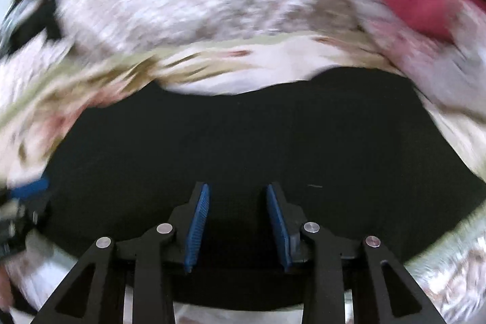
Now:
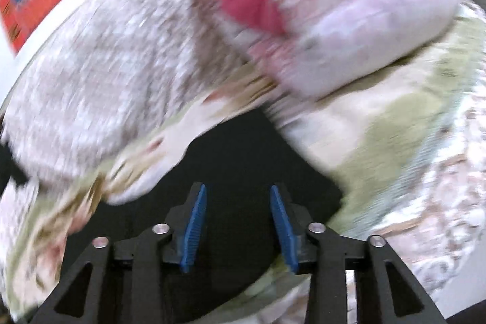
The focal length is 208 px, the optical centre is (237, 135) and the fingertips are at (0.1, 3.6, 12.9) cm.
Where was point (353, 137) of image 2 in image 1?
[475, 158]
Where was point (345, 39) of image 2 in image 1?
out of view
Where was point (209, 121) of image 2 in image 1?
[327, 60]
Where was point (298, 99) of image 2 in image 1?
[421, 93]
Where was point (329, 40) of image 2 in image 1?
out of view
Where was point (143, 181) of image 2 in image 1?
[223, 82]
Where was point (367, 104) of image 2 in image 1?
out of view
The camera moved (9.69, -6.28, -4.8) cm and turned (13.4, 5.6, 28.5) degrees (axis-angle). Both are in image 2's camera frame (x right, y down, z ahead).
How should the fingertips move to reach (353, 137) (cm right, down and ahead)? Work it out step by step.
Match in image 1: (475, 158)
Lens distortion: too large to triangulate
Depth ≈ 16.4 cm
Right of the camera ≈ 10.3 cm
Down from the camera ≈ 0.1 cm
From the fingertips = (right, down, depth) − fingertips = (10.3, 0.1, 16.4) − (0.1, 3.6, 12.9) = (10.2, -3.5, 3.5) cm
Between the fingers? no
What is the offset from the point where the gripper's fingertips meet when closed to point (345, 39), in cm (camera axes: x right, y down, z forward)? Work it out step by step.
Match in image 1: out of view, so can't triangulate
Depth ≈ 17.1 cm
Right of the camera ≈ 10.8 cm
Down from the camera ≈ -9.7 cm
From the fingertips = (right, down, depth) − fingertips = (10.8, -9.7, 17.1) − (0.1, 3.6, 12.9) = (10.7, -13.3, 4.2) cm
Between the fingers? no
